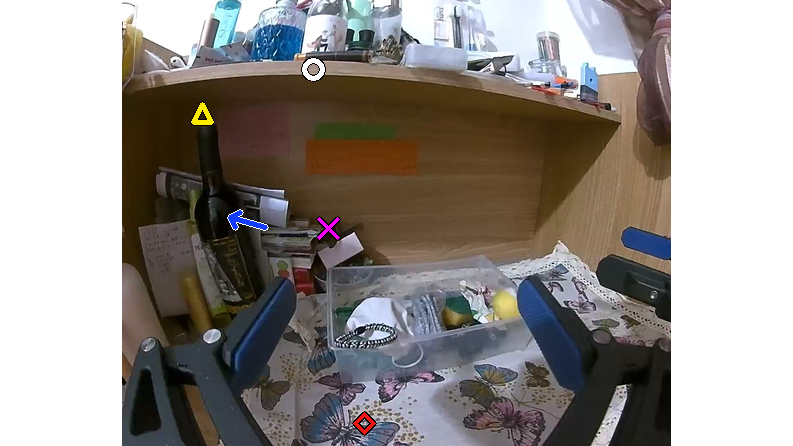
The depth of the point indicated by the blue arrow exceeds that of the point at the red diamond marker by 6.1cm.
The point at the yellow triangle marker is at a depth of 36.3cm.
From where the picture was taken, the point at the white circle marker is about 21.8cm away.
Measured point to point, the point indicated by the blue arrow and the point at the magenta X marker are 20.1cm apart.
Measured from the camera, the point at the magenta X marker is 46.4cm away.
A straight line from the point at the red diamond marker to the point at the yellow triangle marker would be 53.2cm long.
